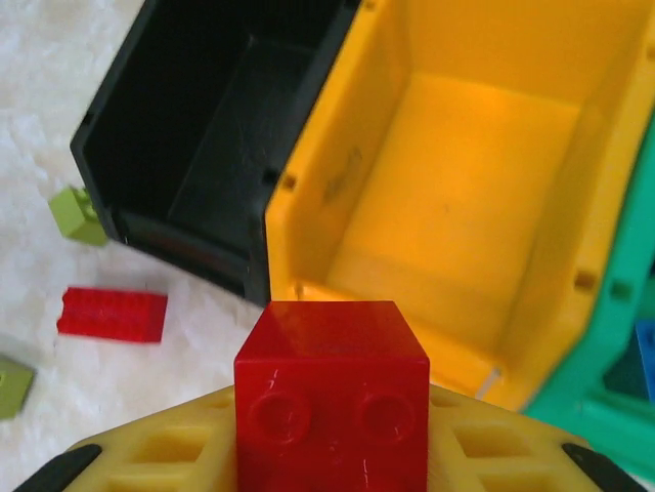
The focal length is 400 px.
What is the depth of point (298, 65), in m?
0.27
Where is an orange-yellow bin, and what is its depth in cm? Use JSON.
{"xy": [451, 187], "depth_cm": 22.7}
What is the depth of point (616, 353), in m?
0.13
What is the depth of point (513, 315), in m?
0.20
